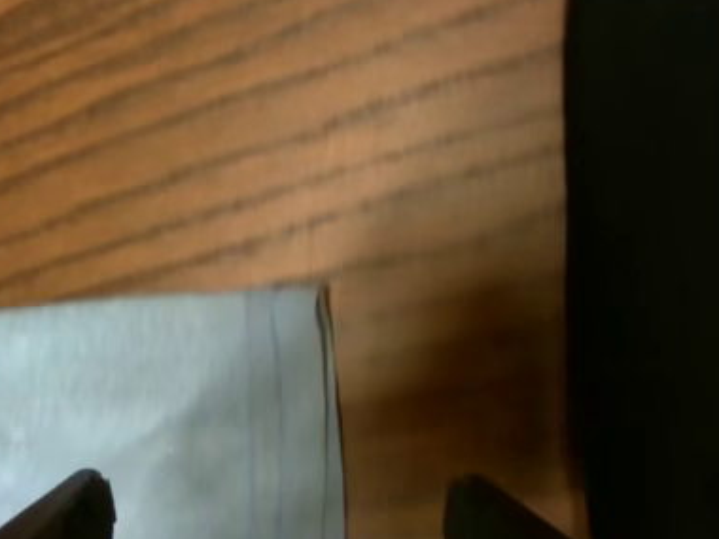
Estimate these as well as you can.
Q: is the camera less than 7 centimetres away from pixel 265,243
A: No.
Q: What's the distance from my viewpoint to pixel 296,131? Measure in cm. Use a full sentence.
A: In this image, the depth of pixel 296,131 is roughly 12.5 centimetres.
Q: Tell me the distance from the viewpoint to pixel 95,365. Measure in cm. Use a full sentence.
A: In camera coordinates, pixel 95,365 has a depth of 12.8 centimetres.
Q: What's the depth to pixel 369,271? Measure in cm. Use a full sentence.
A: The range from the camera to pixel 369,271 is 12.4 centimetres.
